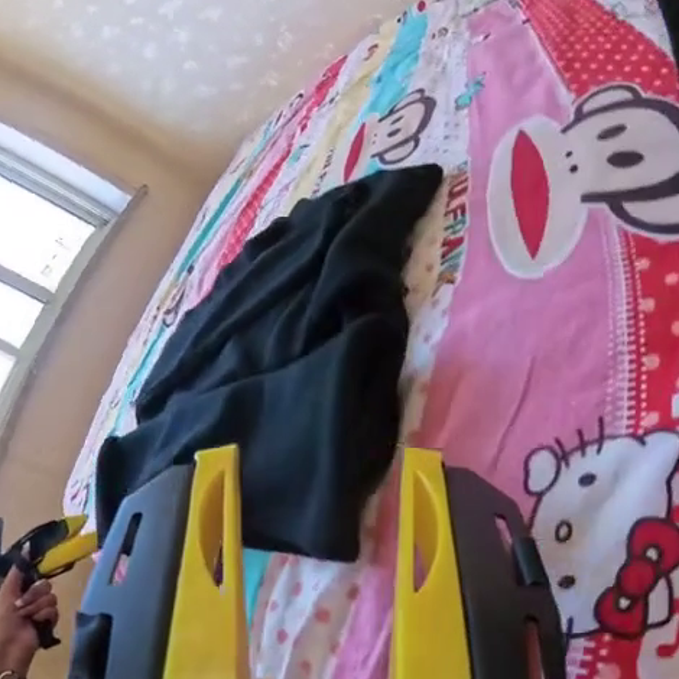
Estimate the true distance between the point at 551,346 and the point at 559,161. ~0.6 feet
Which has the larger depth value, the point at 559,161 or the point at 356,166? It would be the point at 356,166.
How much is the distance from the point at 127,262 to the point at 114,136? Roughly 2.4 feet in a straight line.
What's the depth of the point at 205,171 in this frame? I'd say 6.6 feet.
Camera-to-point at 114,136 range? About 6.0 feet from the camera.
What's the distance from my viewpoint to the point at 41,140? About 5.3 feet from the camera.
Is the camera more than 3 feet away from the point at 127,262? yes
